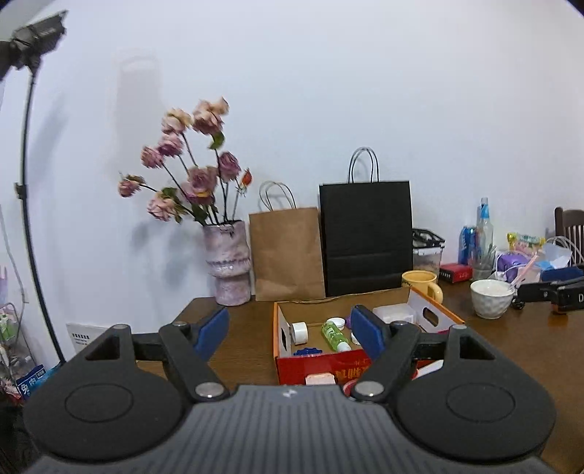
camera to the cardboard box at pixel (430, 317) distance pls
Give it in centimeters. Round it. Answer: Around 50 cm
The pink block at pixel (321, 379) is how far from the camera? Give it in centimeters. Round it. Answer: Around 37 cm
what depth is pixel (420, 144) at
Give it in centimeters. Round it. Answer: Around 78 cm
